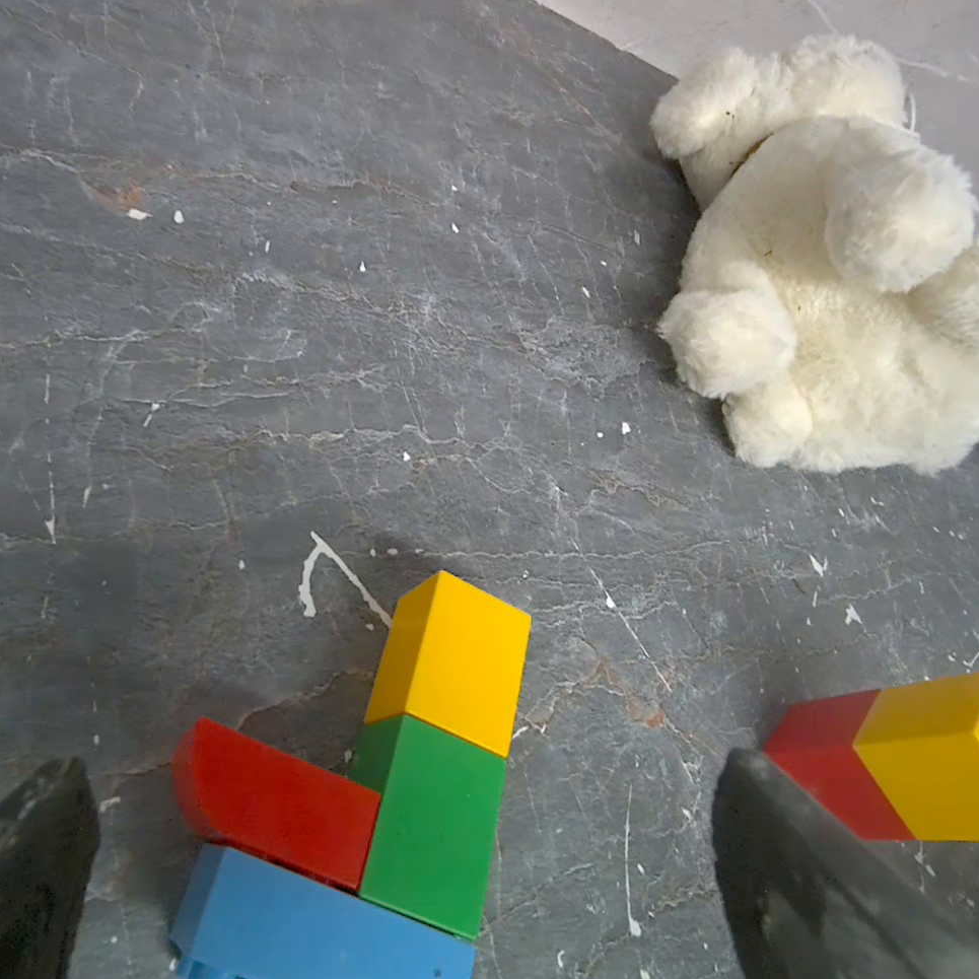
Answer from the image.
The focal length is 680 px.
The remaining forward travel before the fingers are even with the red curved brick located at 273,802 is 39 millimeters.
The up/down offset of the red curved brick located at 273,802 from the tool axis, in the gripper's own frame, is 54 millimeters down.
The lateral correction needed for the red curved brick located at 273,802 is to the left.
